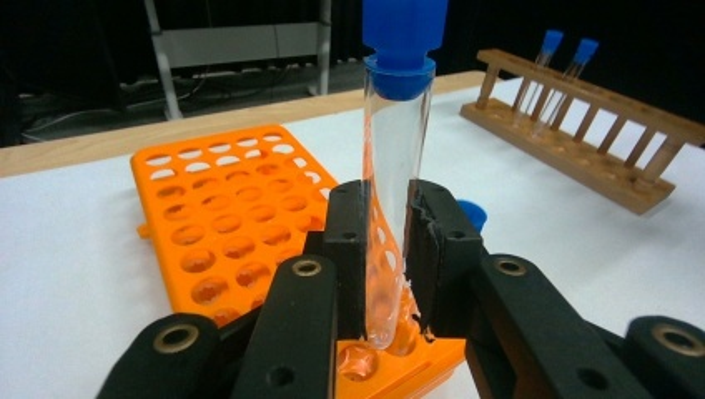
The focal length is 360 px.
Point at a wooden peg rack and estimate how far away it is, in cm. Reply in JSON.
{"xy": [632, 187], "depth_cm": 36.1}
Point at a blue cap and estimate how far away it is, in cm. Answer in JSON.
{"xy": [589, 45], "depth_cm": 36.0}
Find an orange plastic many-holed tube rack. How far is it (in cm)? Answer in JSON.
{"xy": [233, 187], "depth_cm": 24.7}
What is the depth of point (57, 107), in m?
1.662
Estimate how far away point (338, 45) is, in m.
2.341
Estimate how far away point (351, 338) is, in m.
0.088
